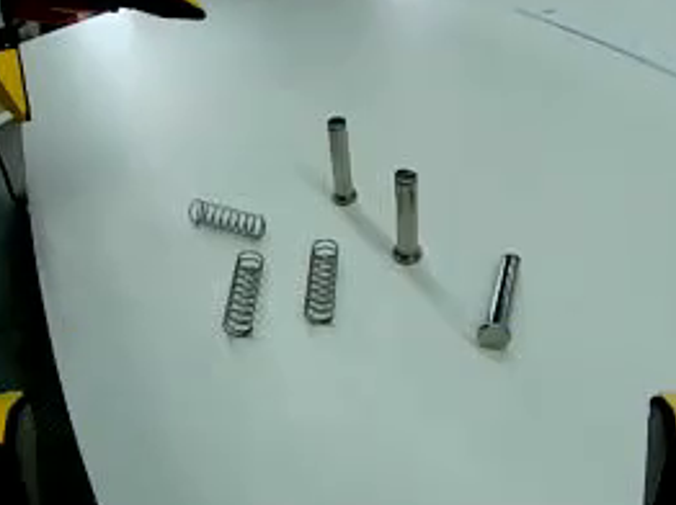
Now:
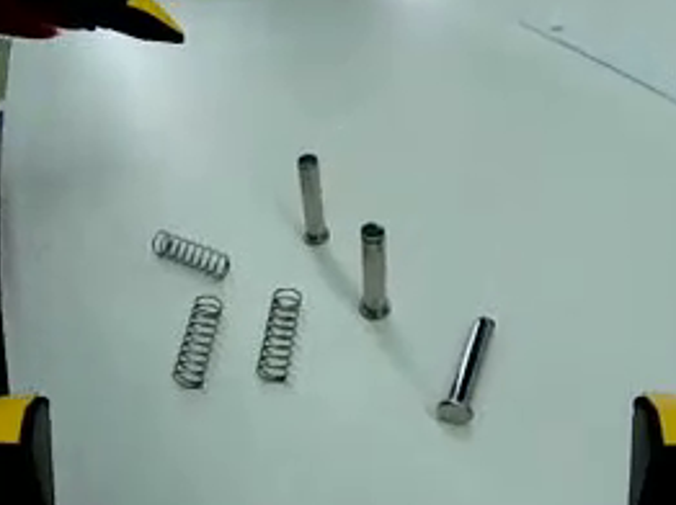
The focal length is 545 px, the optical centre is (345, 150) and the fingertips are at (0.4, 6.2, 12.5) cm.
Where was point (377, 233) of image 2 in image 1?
[410, 176]
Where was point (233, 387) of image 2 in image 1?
[279, 333]
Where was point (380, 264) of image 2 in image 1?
[414, 206]
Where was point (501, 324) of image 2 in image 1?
[525, 261]
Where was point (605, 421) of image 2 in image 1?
[625, 361]
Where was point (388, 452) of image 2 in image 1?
[425, 380]
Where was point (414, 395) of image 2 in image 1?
[450, 326]
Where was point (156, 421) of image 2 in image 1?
[207, 370]
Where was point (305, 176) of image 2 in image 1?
[334, 138]
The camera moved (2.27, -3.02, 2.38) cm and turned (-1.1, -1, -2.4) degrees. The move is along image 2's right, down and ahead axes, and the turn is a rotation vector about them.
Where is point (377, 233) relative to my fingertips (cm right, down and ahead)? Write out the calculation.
Match in image 1: (410, 176)
Lens distortion: small
Corrected for the turn = (410, 176) rotated by (1.1, 1, 2.4) degrees = (419, 168)
Parallax in y = 168 - 233 = -65 px
Pixels from centre = 168 - 150 = 18 px
Depth = (focal length × move down - pixels from centre × move ahead) / parallax = (545 × (-3.02) - 18 × 2.38) / (-65) = (-1645.9 - 42.84) / (-65) = -1688.74 / (-65) = 26.0 cm
Right of the camera = (x - centre x) × depth / focal length = (377 - 345) × 26.0 / 545 = 1.5 cm
Down from the camera = (y - centre y) × depth / focal length = (233 - 150) × 26.0 / 545 = 4.0 cm
Offset = (right, down, depth) - fingertips = (1.5, 4.0, 26.0) - (0.4, 6.2, 12.5) = (1.1, -2.2, 13.5) cm
Would the fingertips close on that exact spot? no
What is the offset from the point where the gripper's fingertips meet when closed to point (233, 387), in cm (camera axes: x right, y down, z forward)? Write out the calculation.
Match in image 1: (279, 333)
Lens distortion: too large to triangulate
Estimated depth ≈ 24.7 cm
Right of the camera ≈ -5.5 cm
Down from the camera ≈ 11.7 cm
Offset = (right, down, depth) - fingertips = (-5.5, 11.7, 24.7) - (0.4, 6.2, 12.5) = (-5.9, 5.5, 12.2) cm
Would the fingertips close on that exact spot? no
